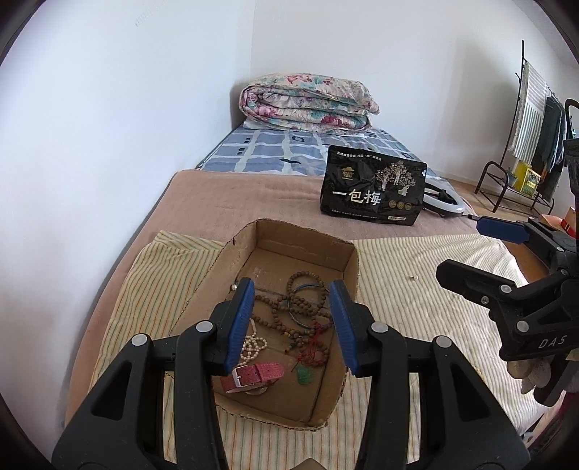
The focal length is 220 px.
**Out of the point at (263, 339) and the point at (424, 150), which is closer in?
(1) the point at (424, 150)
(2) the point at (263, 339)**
(2)

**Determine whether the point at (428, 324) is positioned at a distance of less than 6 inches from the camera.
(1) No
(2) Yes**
(1)

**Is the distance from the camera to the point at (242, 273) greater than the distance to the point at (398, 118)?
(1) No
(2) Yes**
(1)

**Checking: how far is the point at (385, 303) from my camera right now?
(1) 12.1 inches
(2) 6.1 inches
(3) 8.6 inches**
(1)

